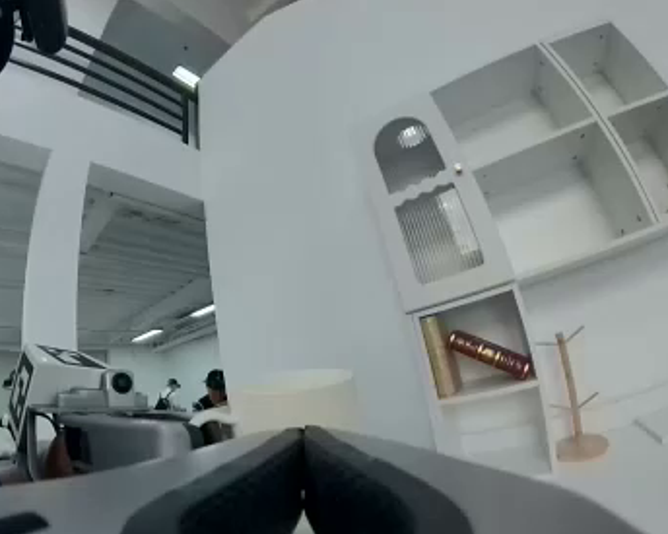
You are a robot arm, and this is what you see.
Taking depth into account, pixel (119, 247) and pixel (305, 319) are 2.0 meters apart.
The range from the camera to pixel (119, 247) is 2.2 meters.
From where the picture was taken, pixel (360, 276) is about 1.1 meters away.
The distance from the camera to pixel (305, 319) is 1.3 meters.
Between pixel (319, 255) and pixel (133, 280), the more distant from the lens is pixel (133, 280).
